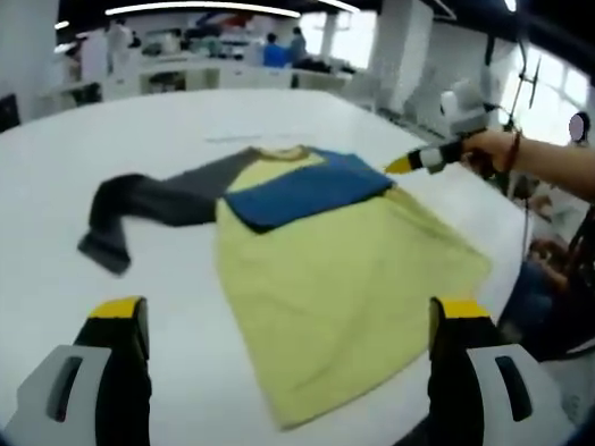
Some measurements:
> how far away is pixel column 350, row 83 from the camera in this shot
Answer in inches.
It's 87.3in away.
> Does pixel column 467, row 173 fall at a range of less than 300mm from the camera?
no
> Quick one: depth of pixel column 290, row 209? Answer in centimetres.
About 32.1cm.
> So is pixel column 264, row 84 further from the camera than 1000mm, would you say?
yes
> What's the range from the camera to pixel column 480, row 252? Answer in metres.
Pixel column 480, row 252 sits about 0.322m away.
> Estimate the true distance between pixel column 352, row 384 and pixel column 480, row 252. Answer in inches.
Just about 12.5in.
